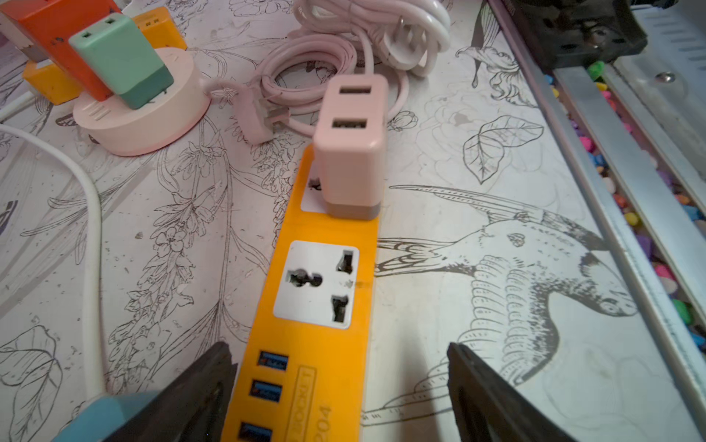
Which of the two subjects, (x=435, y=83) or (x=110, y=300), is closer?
(x=110, y=300)

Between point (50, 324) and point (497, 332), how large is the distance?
0.815ft

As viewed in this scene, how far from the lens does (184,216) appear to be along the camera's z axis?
17.3cm

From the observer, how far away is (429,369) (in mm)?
114

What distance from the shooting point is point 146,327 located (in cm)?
13.9

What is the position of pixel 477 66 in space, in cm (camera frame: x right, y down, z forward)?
(11.6, -12.0, 21.1)

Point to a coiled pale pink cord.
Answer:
[343, 57]

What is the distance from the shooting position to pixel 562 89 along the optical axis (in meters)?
0.186

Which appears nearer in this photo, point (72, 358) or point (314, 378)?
point (314, 378)

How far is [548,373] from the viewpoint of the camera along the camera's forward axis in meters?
0.108

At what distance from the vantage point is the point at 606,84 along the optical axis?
18.3 centimetres

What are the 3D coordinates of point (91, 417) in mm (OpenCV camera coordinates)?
(-95, 72, 94)

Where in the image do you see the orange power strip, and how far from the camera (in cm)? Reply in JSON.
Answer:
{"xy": [306, 344], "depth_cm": 11.4}

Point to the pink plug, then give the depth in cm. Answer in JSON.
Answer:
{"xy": [349, 153], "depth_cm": 10.9}

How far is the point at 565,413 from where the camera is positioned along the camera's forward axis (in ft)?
0.333

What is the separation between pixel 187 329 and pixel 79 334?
0.066 metres

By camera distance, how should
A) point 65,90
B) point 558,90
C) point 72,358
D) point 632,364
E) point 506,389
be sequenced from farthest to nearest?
point 65,90
point 558,90
point 72,358
point 632,364
point 506,389

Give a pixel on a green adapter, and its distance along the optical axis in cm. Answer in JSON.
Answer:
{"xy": [118, 57], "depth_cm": 17.1}

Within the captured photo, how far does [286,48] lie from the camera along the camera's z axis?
0.735 feet

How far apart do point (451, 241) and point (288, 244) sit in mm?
93
